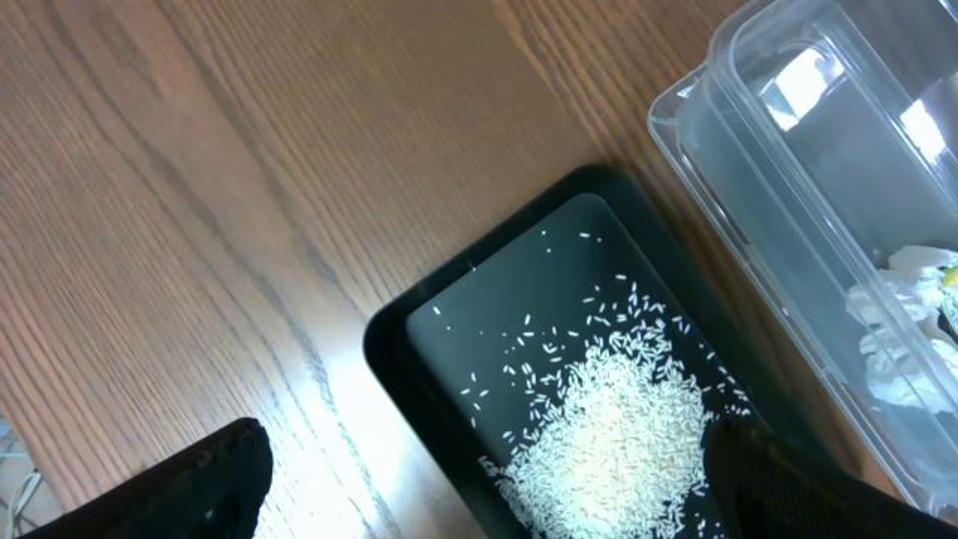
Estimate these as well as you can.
What side-to-side motion aligns the claw with the black tray at (443,334)?
Left: 0.025 m

if the hand moves 0.09 m straight ahead, does it still fall short of the black tray at (443,334)
(Y/N)
Y

